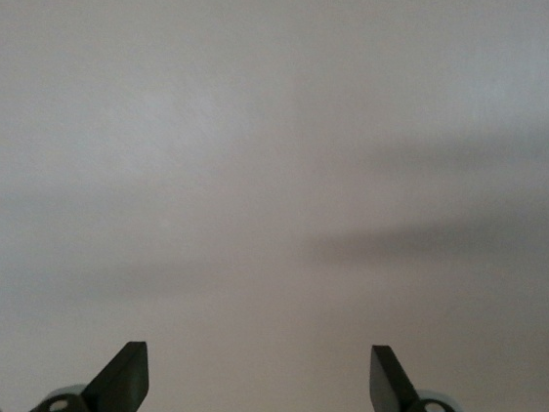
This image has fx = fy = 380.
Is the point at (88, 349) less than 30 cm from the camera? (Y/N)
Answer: N
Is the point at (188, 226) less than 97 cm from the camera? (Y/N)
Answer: Y
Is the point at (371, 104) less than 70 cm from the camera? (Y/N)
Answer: Y
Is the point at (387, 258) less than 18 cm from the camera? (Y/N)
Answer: N
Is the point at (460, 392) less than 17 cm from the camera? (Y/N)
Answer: N
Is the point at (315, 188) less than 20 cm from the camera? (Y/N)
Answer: N
